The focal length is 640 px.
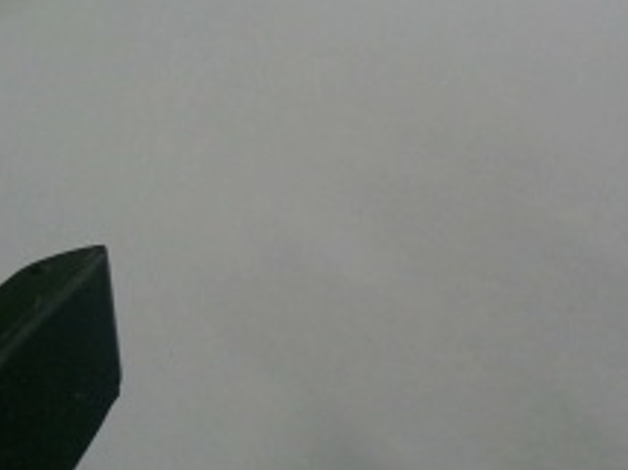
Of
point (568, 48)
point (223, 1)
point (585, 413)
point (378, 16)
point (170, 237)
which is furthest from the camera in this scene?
point (223, 1)

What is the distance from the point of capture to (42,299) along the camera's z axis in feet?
0.253

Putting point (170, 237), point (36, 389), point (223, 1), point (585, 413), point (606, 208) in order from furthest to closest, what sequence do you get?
point (223, 1)
point (170, 237)
point (606, 208)
point (585, 413)
point (36, 389)

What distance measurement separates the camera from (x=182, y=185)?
9.90 inches

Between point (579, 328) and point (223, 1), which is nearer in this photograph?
point (579, 328)

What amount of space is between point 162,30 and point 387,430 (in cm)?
21.7

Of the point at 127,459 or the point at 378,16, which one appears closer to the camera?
the point at 127,459

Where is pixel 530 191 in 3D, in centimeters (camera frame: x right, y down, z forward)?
(7.7, -1.6, 22.5)

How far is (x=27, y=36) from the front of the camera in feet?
1.045

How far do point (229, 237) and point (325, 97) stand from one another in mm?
75

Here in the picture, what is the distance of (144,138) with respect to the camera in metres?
0.268

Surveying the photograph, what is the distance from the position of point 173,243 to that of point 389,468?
112 mm

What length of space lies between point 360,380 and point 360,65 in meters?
0.141

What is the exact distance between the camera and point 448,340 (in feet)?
0.654

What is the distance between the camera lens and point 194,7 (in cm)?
31.3

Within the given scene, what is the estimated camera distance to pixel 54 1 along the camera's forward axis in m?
0.331

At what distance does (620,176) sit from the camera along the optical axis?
22.2 cm

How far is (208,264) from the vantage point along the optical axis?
22.9cm

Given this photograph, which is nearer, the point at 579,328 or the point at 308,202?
the point at 579,328

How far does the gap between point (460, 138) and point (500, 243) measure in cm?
4.9

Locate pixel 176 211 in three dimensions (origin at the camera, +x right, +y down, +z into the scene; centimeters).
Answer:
(-5.2, -0.9, 24.5)

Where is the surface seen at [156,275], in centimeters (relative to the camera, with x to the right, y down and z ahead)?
(-5.7, 1.5, 23.0)

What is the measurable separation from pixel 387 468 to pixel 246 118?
152mm
